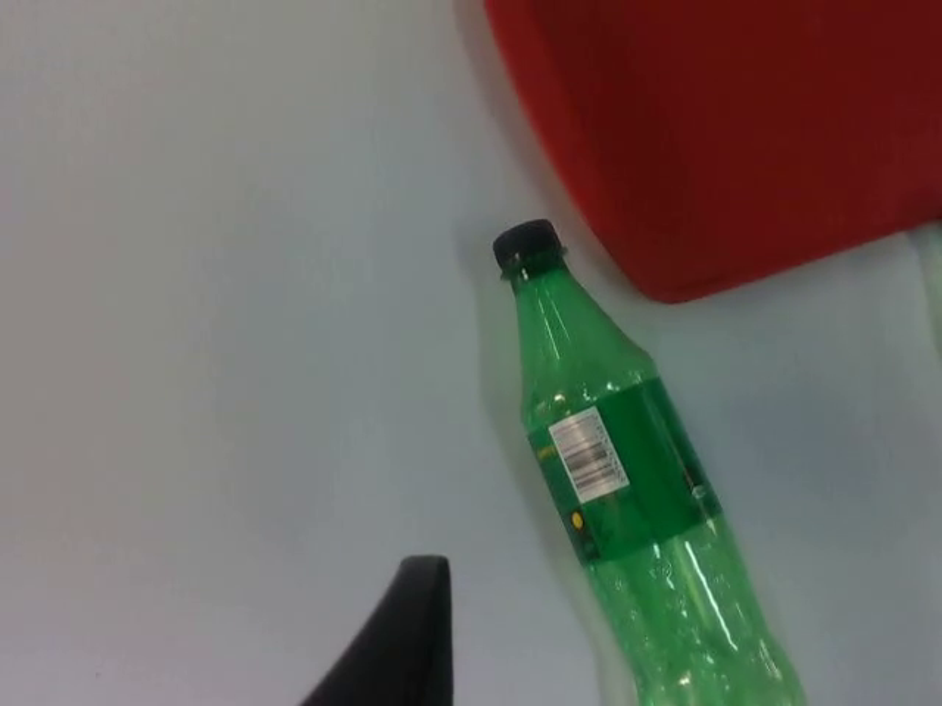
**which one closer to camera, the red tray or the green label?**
the green label

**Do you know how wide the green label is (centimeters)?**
~6.0 centimeters

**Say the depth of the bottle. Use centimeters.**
~35.9 centimeters

